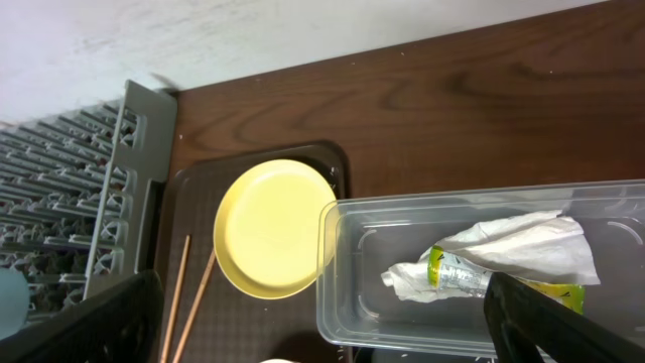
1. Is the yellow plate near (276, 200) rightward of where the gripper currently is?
no
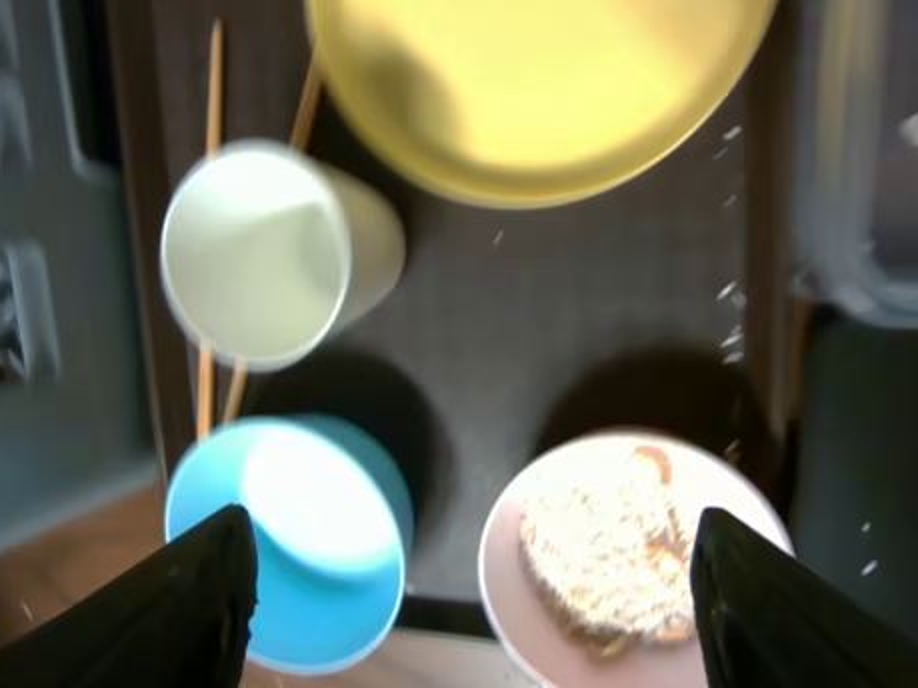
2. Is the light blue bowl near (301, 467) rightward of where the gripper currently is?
no
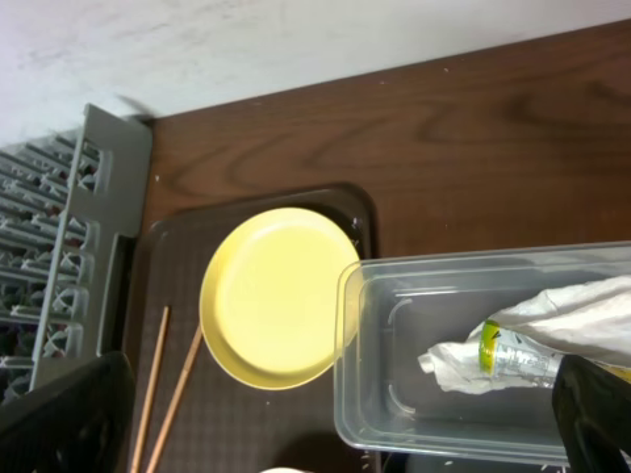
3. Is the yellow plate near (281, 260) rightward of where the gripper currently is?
no
